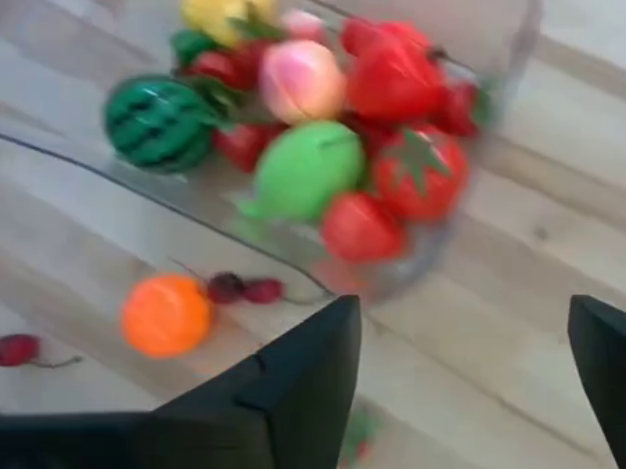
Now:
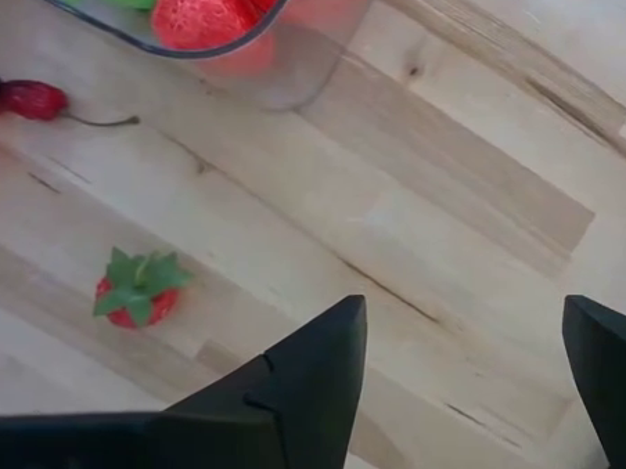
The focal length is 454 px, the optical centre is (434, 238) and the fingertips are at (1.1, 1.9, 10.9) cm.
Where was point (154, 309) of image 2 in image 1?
[357, 452]
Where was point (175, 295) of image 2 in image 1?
[369, 439]
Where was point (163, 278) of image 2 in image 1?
[360, 427]
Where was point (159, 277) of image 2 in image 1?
[358, 426]
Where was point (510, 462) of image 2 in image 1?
out of view
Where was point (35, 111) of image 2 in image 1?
[263, 300]
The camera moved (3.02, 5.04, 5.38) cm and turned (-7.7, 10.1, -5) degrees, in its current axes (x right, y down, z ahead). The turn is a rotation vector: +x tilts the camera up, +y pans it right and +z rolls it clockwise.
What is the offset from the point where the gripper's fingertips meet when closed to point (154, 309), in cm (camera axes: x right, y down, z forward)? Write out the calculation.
In image 1: (357, 452)
Lens distortion: small
Without the rotation = (357, 452) rotated by (7.7, -10.1, 5) degrees = (262, 379)
Disparity in x = 262 - 154 = 108 px
Pixels from centre = 262 - 434 = -172 px
Depth = (focal length * move right - pixels from centre * move ahead) / disparity = (454 * 3.02 - (-172) * 5.38) / 108 = (1371.08 - (-925.36)) / 108 = 2296.44 / 108 = 21.3 cm
Right of the camera: about -13.3 cm
Down from the camera: about 3.4 cm
Offset = (right, down, depth) - fingertips = (-13.3, 3.4, 21.3) - (1.1, 1.9, 10.9) = (-14.4, 1.5, 10.4) cm
Would the fingertips close on that exact spot? no
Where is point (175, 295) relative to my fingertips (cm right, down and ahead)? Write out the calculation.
In image 1: (369, 439)
Lens distortion: small
Without the rotation = (369, 439) rotated by (7.7, -10.1, 5) degrees = (275, 367)
Disparity in x = 275 - 175 = 100 px
Pixels from centre = 275 - 434 = -159 px
Depth = (focal length * move right - pixels from centre * move ahead) / disparity = (454 * 3.02 - (-159) * 5.38) / 100 = (1371.08 - (-855.42)) / 100 = 2226.5 / 100 = 22.3 cm
Right of the camera = (x - centre x) * depth / focal length = (175 - 434) * 22.3 / 454 = -12.7 cm
Down from the camera = (y - centre y) * depth / focal length = (295 - 238) * 22.3 / 454 = 2.8 cm
Offset = (right, down, depth) - fingertips = (-12.7, 2.8, 22.3) - (1.1, 1.9, 10.9) = (-13.8, 0.9, 11.4) cm
Would the fingertips close on that exact spot? no
